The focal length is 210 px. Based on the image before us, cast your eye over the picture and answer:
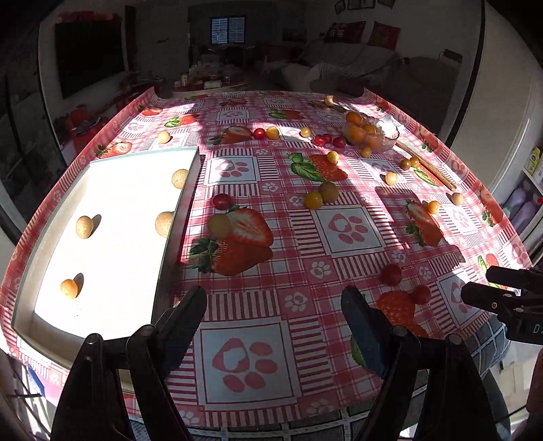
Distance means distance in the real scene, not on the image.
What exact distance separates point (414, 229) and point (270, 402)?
0.837 feet

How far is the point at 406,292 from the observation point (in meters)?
0.175

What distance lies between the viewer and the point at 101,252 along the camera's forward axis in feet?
0.567

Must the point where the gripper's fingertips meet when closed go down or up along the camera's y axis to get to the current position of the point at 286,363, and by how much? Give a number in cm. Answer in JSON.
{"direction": "down", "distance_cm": 6.4}

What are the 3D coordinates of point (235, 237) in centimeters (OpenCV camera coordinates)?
(-3.8, 0.6, 20.7)

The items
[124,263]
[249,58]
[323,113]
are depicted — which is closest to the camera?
[124,263]

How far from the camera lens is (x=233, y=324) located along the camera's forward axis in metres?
0.152

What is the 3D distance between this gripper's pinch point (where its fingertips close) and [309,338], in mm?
59

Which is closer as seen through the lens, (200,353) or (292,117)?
(200,353)

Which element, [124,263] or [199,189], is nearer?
[124,263]

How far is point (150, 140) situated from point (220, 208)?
0.927ft

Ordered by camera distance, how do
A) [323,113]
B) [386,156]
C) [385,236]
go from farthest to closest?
1. [323,113]
2. [386,156]
3. [385,236]

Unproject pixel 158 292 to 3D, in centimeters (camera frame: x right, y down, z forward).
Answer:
(-8.3, 4.4, 13.1)

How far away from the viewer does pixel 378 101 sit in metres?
0.549

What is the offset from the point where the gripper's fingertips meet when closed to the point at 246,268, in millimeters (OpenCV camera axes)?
(-24, -2, 55)

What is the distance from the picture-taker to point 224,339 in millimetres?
143

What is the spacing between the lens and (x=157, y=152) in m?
0.253

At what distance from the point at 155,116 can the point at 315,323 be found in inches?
24.10

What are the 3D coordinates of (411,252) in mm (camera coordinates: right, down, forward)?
(163, 24, 208)

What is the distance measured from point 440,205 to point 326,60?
282.1cm

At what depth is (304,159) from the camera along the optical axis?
1.023 feet

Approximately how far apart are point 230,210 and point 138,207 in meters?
0.119

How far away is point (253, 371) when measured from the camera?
12.9 cm

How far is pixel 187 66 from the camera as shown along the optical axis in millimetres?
3243

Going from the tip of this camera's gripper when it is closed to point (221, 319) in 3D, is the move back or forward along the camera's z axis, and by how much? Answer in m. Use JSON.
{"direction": "forward", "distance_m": 0.023}

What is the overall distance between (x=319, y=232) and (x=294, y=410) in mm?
171

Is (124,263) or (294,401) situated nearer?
(294,401)
